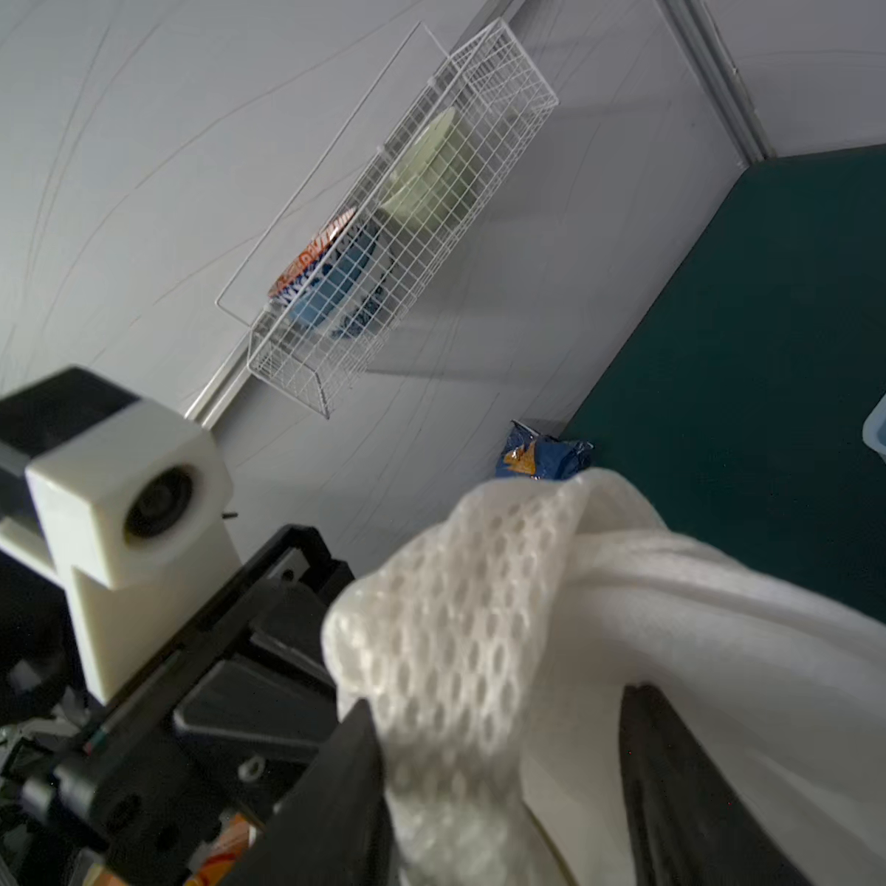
**For a student exercise: find the displacement, in the gripper frame, from the fingertips to the laundry bag located at (464, 614). Measure in meters.**
0.007 metres to the left / 0.026 metres up / 0.002 metres back.

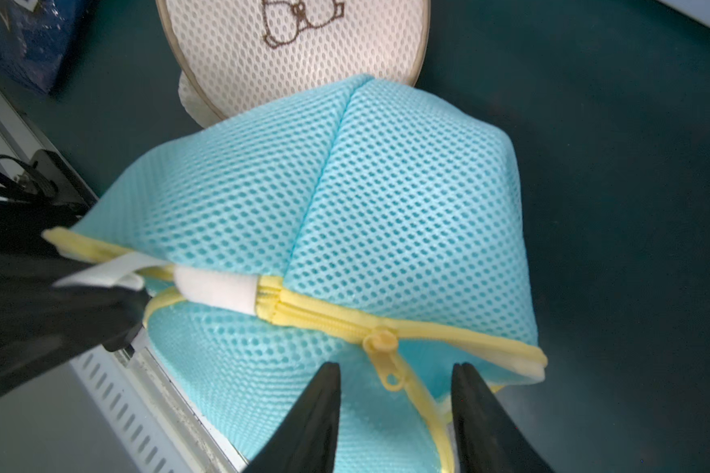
**For a student exercise: find the displacement, in the gripper frame, from the fingertips to the laundry bag located at (393, 190). Measure in meters.**
0.000 metres to the left / 0.052 metres up / 0.036 metres forward.

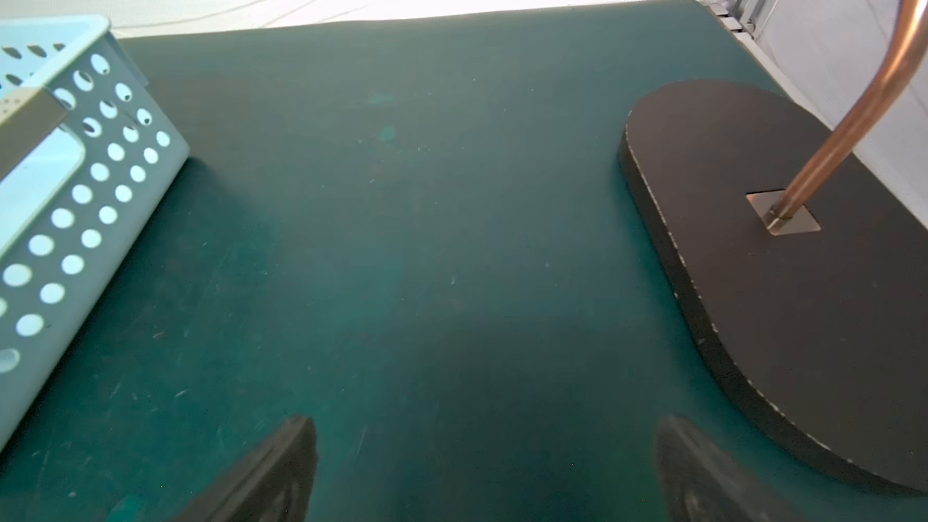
**For a student exercise: find the displacement, in the gripper frame, from the fingertips to the light blue perforated basket located at (73, 191). Measure in meters.**
0.203 metres to the left / 0.028 metres up / 0.100 metres forward.

